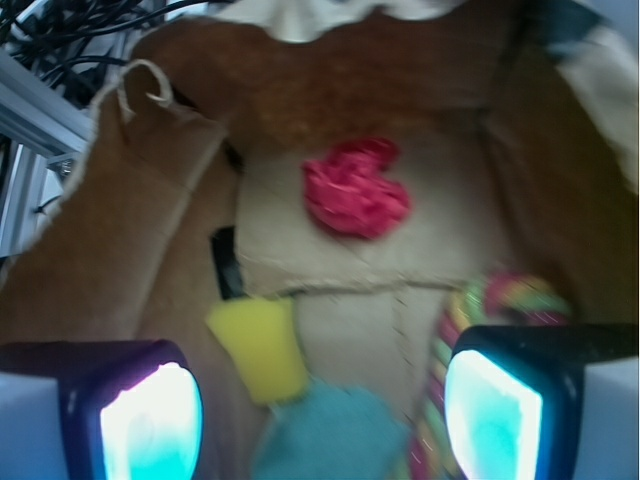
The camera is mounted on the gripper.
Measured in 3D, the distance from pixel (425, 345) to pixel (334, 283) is 5.7 cm.
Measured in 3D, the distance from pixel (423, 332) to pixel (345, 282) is 4.8 cm.
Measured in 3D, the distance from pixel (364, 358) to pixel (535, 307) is 8.2 cm.
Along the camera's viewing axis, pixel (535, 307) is 13.7 cm out.
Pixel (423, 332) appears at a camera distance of 16.5 cm.
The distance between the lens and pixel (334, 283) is 18.4 cm.
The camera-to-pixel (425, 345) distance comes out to 16.3 cm.
